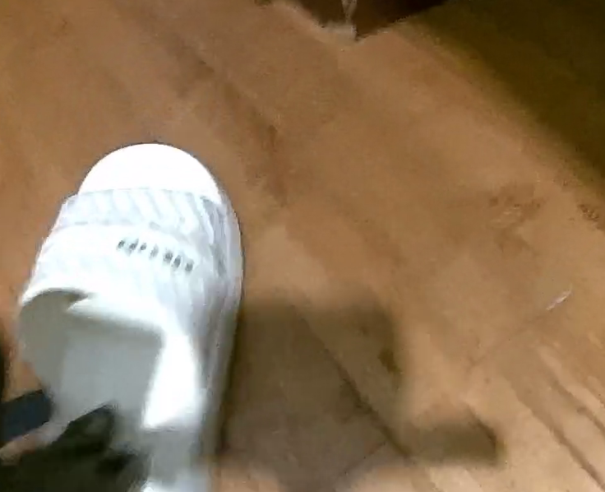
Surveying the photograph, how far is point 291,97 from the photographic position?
43.0 centimetres

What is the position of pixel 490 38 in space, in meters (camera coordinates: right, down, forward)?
(0.139, -0.165, 0.451)

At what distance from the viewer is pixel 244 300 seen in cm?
34.3

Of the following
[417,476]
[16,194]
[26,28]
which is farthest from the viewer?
[26,28]

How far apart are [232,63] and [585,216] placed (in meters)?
0.274

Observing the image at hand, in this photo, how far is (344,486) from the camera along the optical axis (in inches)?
11.05

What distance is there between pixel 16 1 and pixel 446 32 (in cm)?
43.6

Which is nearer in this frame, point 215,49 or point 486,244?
point 486,244

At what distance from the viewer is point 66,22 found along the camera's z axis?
1.737 ft

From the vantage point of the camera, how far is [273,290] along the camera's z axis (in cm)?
34.5

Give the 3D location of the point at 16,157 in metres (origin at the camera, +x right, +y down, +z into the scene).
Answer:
(-0.215, -0.073, 0.434)

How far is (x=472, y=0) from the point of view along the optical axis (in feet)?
1.577

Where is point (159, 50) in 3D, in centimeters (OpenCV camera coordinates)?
(-11.7, -16.0, 48.0)

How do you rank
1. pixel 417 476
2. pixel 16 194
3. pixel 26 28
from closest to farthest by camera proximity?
1. pixel 417 476
2. pixel 16 194
3. pixel 26 28

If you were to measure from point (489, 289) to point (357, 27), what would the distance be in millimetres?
232

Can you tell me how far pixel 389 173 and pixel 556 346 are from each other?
14.7 cm

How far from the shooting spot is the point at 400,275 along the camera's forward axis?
342mm

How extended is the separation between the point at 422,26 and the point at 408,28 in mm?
11

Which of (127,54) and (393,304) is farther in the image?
(127,54)

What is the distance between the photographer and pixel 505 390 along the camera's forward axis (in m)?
0.299

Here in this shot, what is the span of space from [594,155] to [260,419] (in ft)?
0.887

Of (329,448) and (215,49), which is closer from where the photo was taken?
(329,448)

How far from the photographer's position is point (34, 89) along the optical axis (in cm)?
47.8
